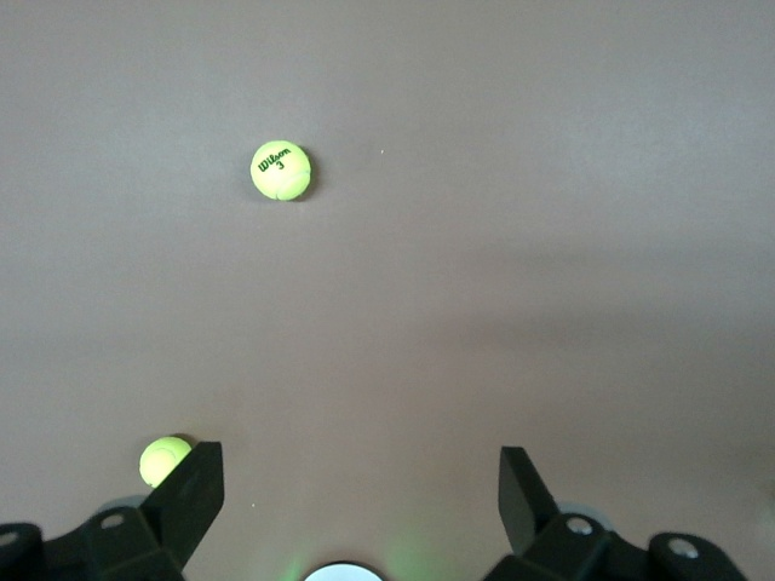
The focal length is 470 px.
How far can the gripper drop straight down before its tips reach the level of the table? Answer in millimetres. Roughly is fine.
roughly 461 millimeters

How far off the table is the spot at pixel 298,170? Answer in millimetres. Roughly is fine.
roughly 55 millimeters

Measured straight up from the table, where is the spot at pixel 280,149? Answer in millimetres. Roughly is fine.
roughly 56 millimeters

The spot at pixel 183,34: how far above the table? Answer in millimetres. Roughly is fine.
roughly 0 millimeters

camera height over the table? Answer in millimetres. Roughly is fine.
roughly 609 millimeters

